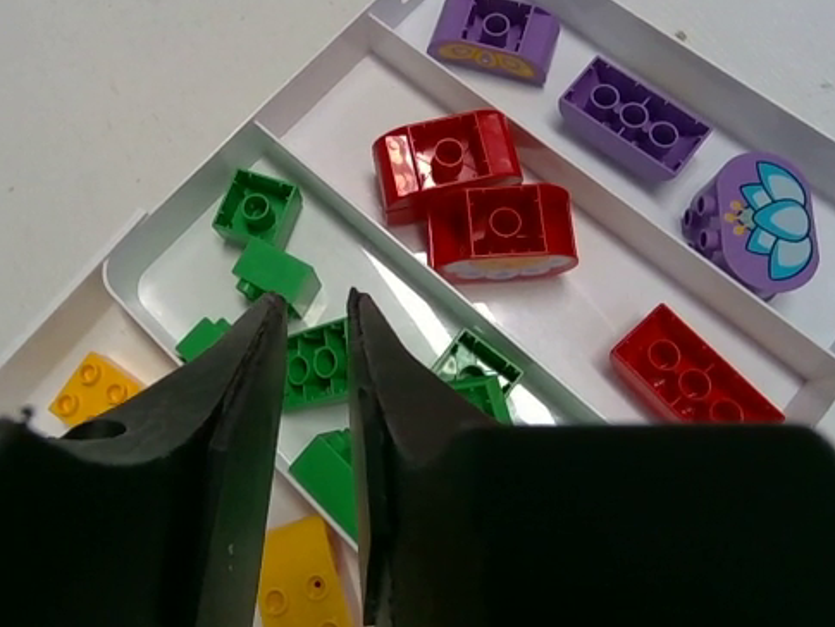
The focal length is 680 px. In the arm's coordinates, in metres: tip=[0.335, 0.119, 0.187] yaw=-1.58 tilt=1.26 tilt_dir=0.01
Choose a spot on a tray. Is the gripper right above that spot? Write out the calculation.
Tray: pixel (372, 81)
Where the gripper would land: (362, 404)
Gap right in the picture ≈ 0.006 m
Gap up in the picture ≈ 0.166 m
Picture right, in the arm's axes = (cos(yaw), sin(yaw)) = (cos(-1.58), sin(-1.58)) = (-0.009, -1.000)
Picture up, in the arm's axes = (-sin(yaw), cos(yaw)) = (1.000, -0.009)
Move = gap right * picture right + gap up * picture up = 0.006 * (-0.009, -1.000) + 0.166 * (1.000, -0.009) = (0.166, -0.007) m
New position = tip + move = (0.335, 0.119) + (0.166, -0.007) = (0.501, 0.112) m
Distance to move = sqrt(0.166^2 + (-0.007)^2) = 0.166 m
Lined up (within 0.02 m)? 0.166 >= 0.02, so no
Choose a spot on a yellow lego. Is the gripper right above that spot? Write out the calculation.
Yellow lego: pixel (303, 603)
Where the gripper would land: (362, 404)
Gap right in the picture ≈ -0.020 m
Gap up in the picture ≈ -0.077 m
Picture right, in the arm's axes = (cos(yaw), sin(yaw)) = (cos(-1.58), sin(-1.58)) = (-0.009, -1.000)
Picture up, in the arm's axes = (-sin(yaw), cos(yaw)) = (1.000, -0.009)
Move = gap right * picture right + gap up * picture up = -0.020 * (-0.009, -1.000) + (-0.077) * (1.000, -0.009) = (-0.077, 0.021) m
New position = tip + move = (0.335, 0.119) + (-0.077, 0.021) = (0.258, 0.140) m
Distance to move = sqrt((-0.077)^2 + 0.021^2) = 0.080 m
Lined up (within 0.02 m)? 0.080 >= 0.02, so no
